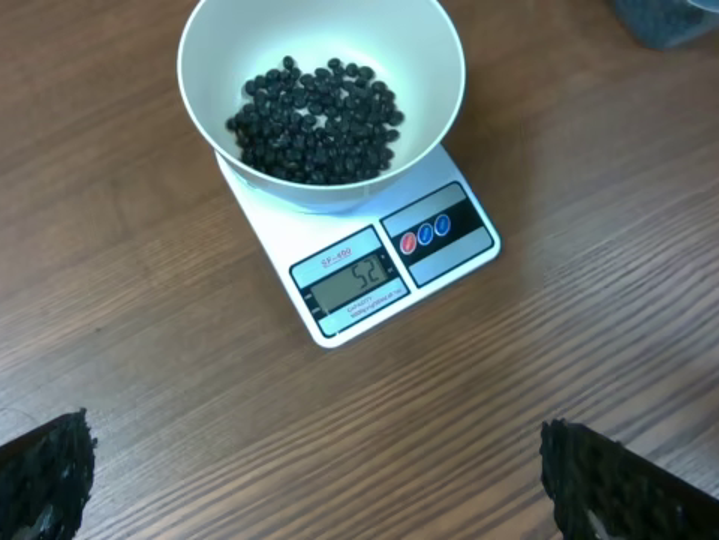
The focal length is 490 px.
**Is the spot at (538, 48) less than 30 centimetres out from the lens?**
No.

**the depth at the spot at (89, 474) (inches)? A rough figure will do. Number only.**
4

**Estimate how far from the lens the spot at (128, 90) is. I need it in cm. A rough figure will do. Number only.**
38

